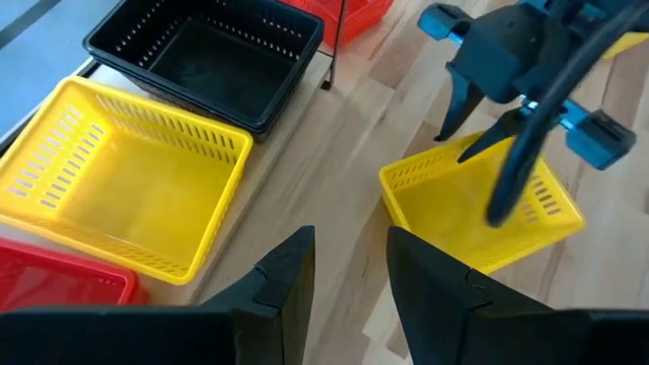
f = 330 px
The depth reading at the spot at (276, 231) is 31.6 cm.
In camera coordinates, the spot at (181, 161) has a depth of 30.3 cm.
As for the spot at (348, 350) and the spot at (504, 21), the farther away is the spot at (348, 350).
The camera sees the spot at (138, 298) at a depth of 26.4 cm.
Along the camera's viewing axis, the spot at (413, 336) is 8.3 cm out.
